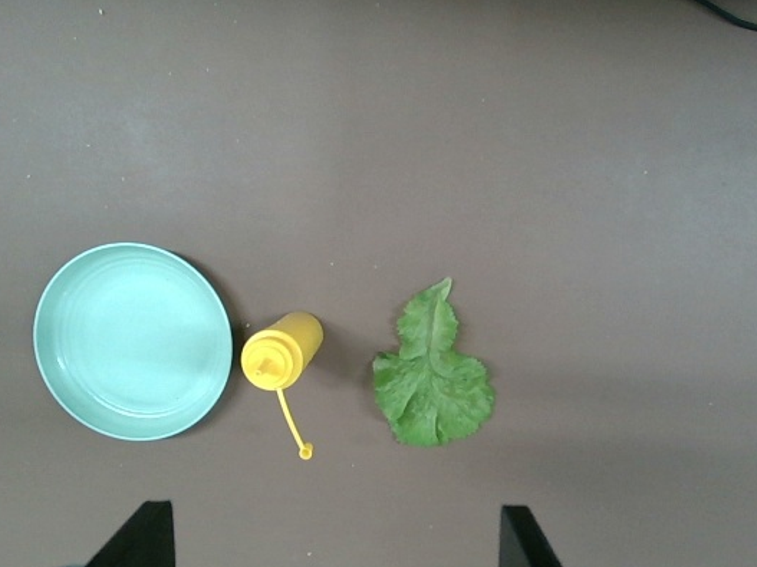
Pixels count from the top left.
If a reach ended at the leaf instead of the yellow squeeze bottle at (x=280, y=349), which way must the arm go to fix it, left or right? Left.
In a horizontally flipped copy of this photo, which side of the leaf would the yellow squeeze bottle at (x=280, y=349) be on: right or left? Right.
